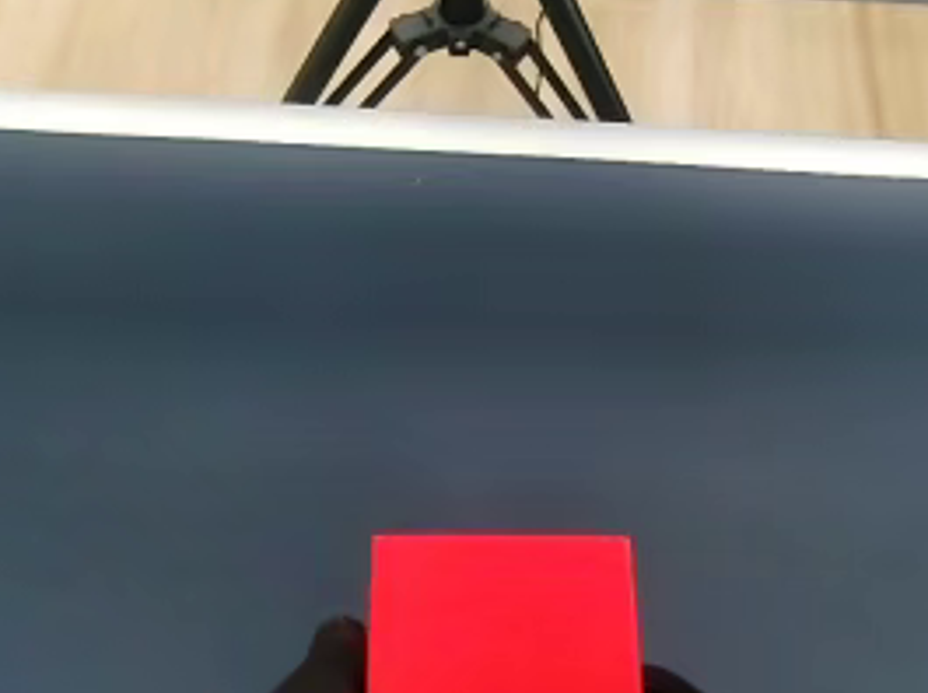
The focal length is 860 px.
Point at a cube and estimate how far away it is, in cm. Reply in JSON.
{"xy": [502, 684], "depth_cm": 11.5}
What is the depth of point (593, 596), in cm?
11.8
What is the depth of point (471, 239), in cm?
17.3
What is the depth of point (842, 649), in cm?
16.3
